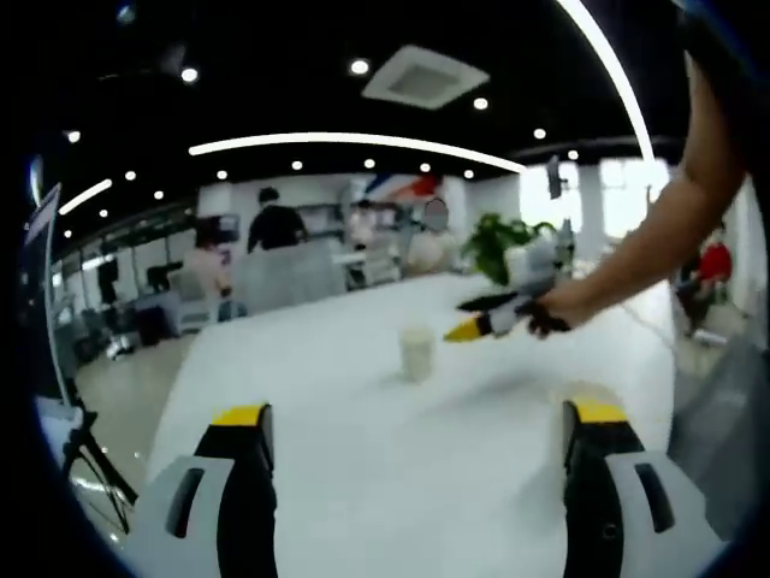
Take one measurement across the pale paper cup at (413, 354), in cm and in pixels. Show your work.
Physical size ~ 5.5 cm
Edges: (401, 354), (433, 354)
Size in pixels = 433 - 401 = 32 px
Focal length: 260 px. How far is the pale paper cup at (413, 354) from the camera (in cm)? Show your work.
Distance = focal length * physical size / size in pixels = 260 * 5.5 / 32 = 44.7 cm
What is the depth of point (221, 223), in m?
2.195
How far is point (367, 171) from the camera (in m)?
5.393
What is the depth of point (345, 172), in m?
5.057
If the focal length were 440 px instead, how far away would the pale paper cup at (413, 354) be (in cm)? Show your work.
Distance = focal length * physical size / size in pixels = 440 * 5.5 / 32 = 75.6 cm
